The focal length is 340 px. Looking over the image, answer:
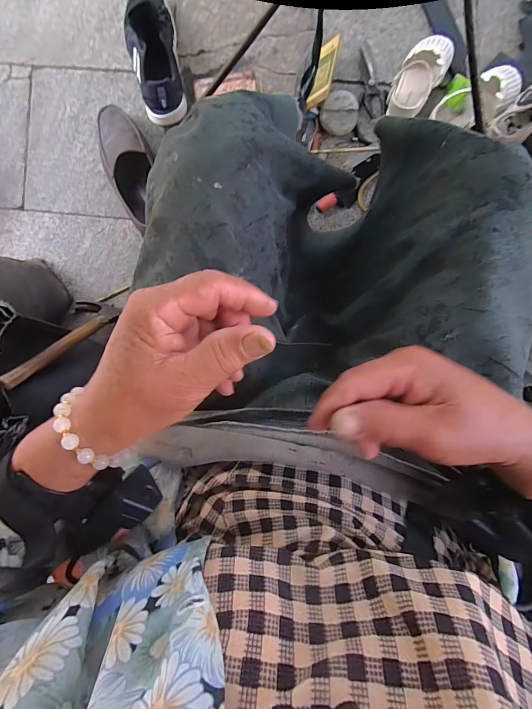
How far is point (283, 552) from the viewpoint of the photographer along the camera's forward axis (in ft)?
0.677

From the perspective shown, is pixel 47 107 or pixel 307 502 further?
pixel 47 107

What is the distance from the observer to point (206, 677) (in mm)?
145

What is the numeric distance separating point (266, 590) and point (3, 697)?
118 millimetres

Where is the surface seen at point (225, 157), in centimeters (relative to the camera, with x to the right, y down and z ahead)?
(-3.2, -15.6, 27.2)

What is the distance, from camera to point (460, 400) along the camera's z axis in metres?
0.189

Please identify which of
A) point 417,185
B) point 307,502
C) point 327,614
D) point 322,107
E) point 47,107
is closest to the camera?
point 327,614

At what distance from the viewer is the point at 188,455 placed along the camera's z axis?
0.872ft

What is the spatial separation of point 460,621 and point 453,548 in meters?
0.124

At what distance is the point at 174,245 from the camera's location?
279mm

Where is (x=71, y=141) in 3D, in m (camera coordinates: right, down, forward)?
(-0.408, -0.447, 0.723)

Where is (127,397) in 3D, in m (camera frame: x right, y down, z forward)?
(-0.069, 0.021, 0.172)

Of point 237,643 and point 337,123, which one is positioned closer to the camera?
point 237,643

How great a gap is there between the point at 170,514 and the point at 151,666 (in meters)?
0.110

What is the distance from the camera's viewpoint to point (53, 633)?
0.547 feet

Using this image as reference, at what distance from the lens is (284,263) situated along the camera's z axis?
375 millimetres

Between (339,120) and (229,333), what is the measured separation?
26.54 inches

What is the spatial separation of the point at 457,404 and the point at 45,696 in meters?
0.233

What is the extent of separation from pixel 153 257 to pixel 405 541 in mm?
291

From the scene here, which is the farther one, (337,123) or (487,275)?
(337,123)

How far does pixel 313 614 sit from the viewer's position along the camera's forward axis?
18.5 cm

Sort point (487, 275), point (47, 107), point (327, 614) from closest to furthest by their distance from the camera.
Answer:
point (327, 614), point (487, 275), point (47, 107)

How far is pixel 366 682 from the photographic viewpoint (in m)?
0.154
